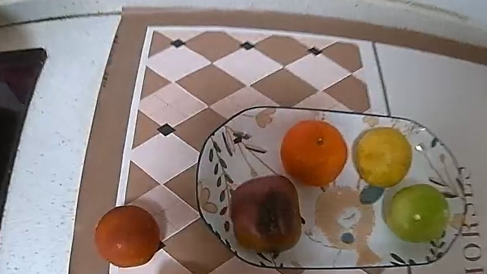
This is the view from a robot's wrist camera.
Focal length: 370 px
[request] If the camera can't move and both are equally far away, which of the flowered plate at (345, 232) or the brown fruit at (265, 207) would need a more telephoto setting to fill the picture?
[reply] The brown fruit
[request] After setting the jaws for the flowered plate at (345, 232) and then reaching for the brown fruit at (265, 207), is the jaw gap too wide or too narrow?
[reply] Too wide
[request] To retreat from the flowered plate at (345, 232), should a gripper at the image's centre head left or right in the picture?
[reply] Left
